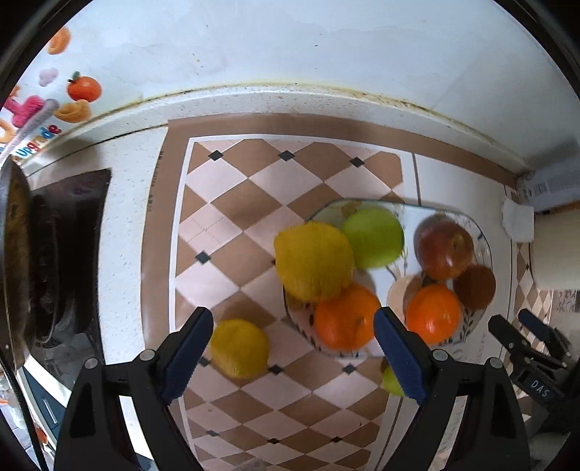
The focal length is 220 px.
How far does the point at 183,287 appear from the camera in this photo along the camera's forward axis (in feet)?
0.727

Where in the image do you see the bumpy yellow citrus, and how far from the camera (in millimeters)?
(313,266), 151 millimeters

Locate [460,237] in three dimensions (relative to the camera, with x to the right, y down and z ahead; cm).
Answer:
(16.6, -1.0, 17.2)

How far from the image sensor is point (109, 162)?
23.0 cm

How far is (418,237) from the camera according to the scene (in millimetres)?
219

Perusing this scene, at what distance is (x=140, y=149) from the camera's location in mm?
234

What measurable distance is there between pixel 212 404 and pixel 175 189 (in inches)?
10.44

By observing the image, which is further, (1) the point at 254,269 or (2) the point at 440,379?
(1) the point at 254,269

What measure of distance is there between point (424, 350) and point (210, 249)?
0.213 meters

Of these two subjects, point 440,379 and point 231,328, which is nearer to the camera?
point 440,379

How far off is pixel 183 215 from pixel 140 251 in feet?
0.239

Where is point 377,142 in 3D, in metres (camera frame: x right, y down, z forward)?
(0.108, -0.133, 0.244)

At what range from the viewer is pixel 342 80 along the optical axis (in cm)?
18.9

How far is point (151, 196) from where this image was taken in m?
0.229

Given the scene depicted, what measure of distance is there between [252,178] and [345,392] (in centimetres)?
27.2

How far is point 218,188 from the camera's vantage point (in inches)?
9.15

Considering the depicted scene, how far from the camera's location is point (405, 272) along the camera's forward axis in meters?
0.224

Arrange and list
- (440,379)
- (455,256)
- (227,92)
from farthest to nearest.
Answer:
(227,92) > (455,256) > (440,379)
